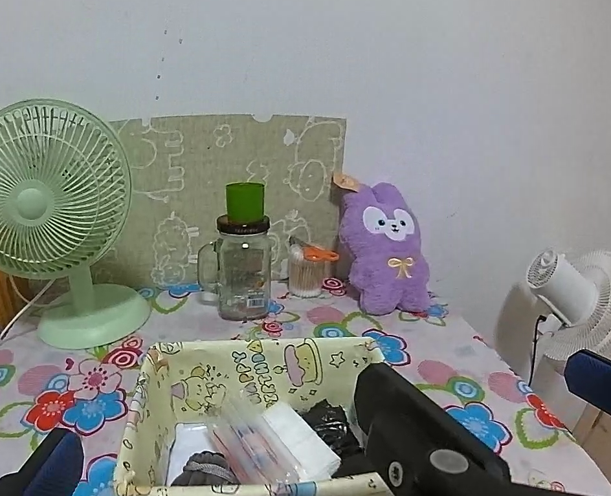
green desk fan (x, y)	column 47, row 216
the cotton-swab jar z-depth (millimetres)	621
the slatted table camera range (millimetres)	can't see any slatted table
measured distance the purple plush rabbit seen at column 386, row 248 to the spot at column 530, row 240 (millimetres)	473
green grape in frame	NO
the spot at column 315, row 244 camera range (millimetres)	704
camera range to the spot at column 38, row 25 (millimetres)	458
